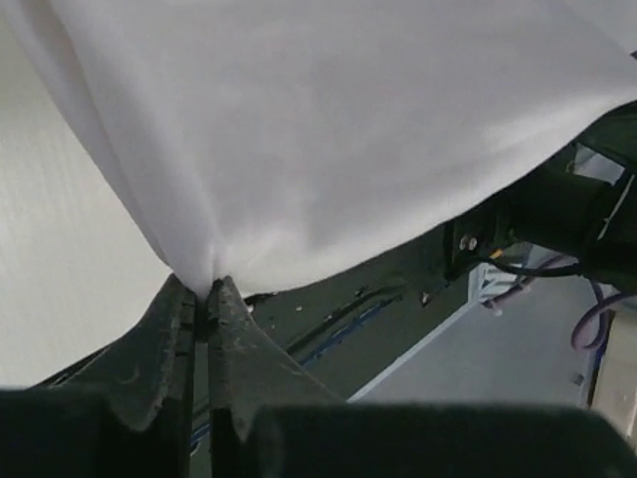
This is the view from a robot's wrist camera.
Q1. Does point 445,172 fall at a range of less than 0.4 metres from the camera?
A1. Yes

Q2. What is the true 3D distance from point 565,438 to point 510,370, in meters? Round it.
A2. Close to 0.68 metres.

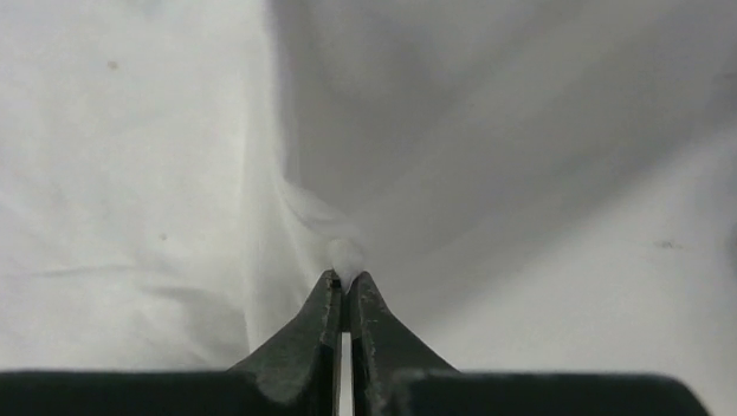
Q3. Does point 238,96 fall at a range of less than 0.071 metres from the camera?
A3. No

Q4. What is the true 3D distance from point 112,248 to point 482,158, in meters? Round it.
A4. Close to 0.13 metres.

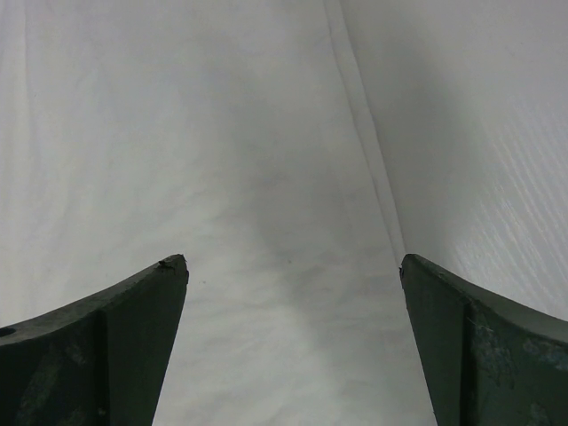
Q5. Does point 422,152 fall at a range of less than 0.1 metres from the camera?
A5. No

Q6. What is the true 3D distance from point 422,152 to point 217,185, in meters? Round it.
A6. Close to 0.13 metres.

